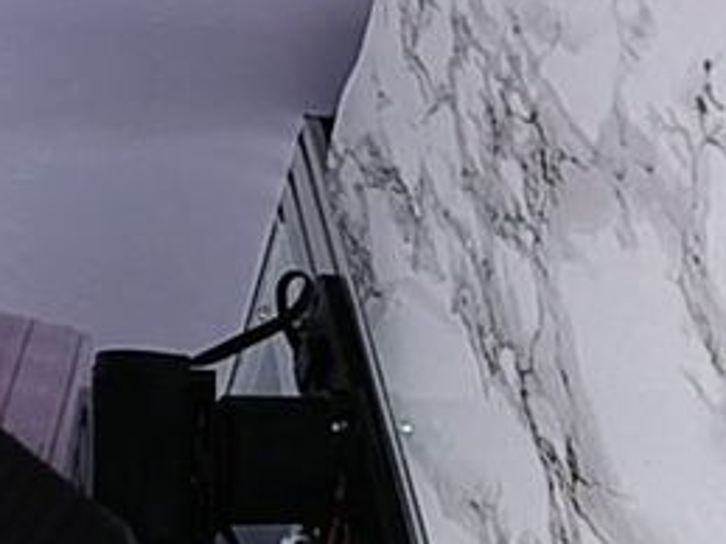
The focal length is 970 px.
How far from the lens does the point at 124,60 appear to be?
0.54 metres

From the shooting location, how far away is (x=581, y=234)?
11.43 inches

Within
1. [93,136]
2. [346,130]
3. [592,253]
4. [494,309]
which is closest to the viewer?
[592,253]

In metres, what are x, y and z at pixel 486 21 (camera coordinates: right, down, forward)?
(0.048, -0.095, 0.358)

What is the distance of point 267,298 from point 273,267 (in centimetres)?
2.3

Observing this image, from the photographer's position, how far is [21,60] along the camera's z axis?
0.52 meters

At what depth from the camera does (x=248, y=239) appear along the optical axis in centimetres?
66.0

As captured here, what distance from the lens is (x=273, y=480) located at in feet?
1.40

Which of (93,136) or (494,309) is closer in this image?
(494,309)

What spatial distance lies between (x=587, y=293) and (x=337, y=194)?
0.25 metres

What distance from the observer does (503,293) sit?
13.17 inches

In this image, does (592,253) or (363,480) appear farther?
(363,480)

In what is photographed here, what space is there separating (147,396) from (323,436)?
87 mm

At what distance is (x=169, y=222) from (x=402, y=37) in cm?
25.6

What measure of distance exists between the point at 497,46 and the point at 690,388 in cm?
16.2

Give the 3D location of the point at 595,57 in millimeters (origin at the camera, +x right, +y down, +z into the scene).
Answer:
(72, -65, 285)

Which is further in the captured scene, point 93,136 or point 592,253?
point 93,136

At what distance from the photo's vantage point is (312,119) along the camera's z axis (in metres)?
0.58

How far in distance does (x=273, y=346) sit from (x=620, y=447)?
1.178 ft

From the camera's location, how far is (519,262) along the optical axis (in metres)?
0.33

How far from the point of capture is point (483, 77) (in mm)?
358

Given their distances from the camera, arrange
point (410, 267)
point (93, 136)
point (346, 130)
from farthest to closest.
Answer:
1. point (93, 136)
2. point (346, 130)
3. point (410, 267)

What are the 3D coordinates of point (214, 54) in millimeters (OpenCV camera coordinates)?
(-85, -126, 545)
